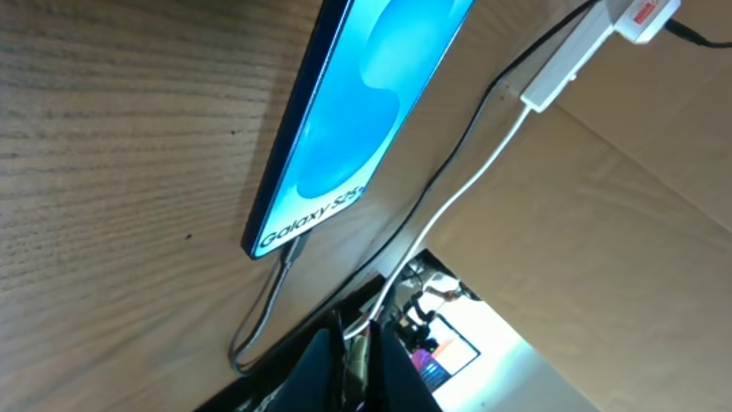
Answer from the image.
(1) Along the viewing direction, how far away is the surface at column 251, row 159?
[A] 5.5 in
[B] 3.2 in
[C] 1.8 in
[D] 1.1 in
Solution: A
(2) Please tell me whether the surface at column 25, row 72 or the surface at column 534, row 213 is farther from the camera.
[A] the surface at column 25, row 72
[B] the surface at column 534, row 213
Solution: B
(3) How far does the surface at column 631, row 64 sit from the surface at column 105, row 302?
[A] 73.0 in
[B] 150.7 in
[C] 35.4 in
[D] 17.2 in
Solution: C
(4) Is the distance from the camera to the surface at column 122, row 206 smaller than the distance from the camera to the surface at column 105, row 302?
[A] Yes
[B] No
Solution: A
